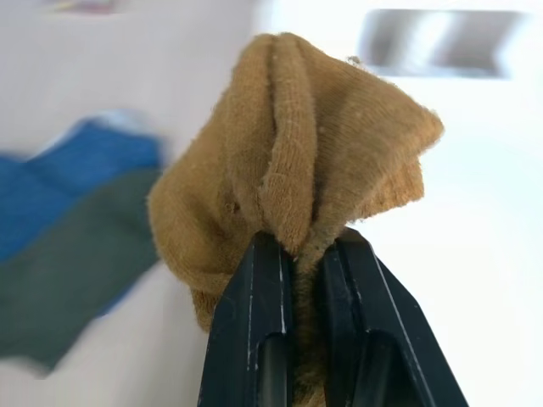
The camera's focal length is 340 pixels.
**Question:** How far is it from point (370,119) over to the mustard sock seen at (288,153)?
**Answer:** about 19 millimeters

**Question:** Compared with point (32,373), is the mustard sock seen at (288,153) farther from the camera? True or false?
**Answer:** false

**Question:** How far from the camera would you say point (326,206) is?
**Answer:** about 73 millimeters

**Question:** Depth comparison between point (66,204) and point (310,341): which is farther?
**Answer:** point (66,204)

**Question:** How far from point (310,341) is point (294,64)?
**Answer:** about 70 millimeters

**Question:** What is the distance between the camera and point (294,64)?
**Answer:** about 91 millimeters

**Question:** Please tell me the depth of point (370,119) as seen from the camera.
**Answer:** about 74 millimeters

**Question:** Can you tell how far point (294,81) is from the camera?
**Answer:** about 87 millimeters

